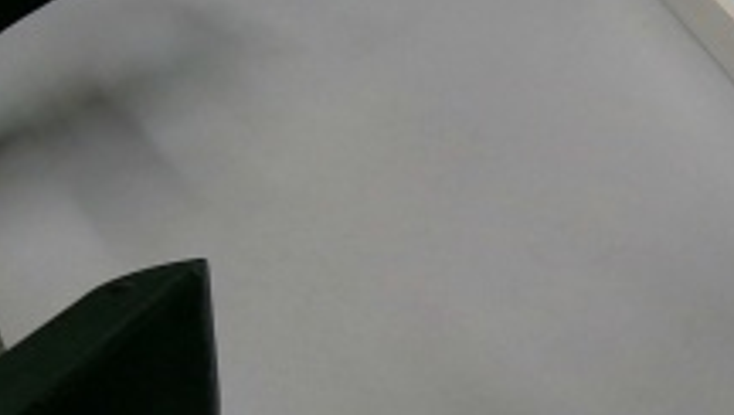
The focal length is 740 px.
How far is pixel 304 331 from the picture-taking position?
24.4cm

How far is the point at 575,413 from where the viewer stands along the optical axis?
182mm

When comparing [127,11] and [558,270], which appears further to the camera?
[127,11]

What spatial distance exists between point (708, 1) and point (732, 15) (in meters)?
0.016

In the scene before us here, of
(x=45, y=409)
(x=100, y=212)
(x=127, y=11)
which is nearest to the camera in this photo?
(x=45, y=409)

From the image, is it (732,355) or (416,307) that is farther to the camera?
(416,307)

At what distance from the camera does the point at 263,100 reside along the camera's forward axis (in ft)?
1.169

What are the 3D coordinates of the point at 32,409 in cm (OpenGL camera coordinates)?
(-2.7, -1.7, -6.7)

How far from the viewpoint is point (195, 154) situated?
0.348 meters

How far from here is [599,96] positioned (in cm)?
25.9

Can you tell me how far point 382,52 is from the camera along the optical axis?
1.121 feet

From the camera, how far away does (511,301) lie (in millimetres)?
215

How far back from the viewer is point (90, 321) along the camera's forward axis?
8.2 centimetres

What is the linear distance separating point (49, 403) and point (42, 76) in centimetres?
45.7

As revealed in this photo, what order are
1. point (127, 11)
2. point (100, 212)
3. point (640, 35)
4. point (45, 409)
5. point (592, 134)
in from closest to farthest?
point (45, 409)
point (592, 134)
point (640, 35)
point (100, 212)
point (127, 11)

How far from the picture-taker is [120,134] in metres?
0.390

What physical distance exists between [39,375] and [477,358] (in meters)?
0.151

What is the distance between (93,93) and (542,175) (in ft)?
0.936

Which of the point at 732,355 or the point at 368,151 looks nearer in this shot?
the point at 732,355

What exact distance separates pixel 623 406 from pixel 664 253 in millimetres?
49

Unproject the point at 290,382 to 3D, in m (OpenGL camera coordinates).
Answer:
(-0.022, -0.054, -0.232)

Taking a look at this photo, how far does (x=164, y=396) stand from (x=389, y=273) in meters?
0.163

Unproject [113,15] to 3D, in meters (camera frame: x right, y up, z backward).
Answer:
(-0.159, 0.123, -0.511)
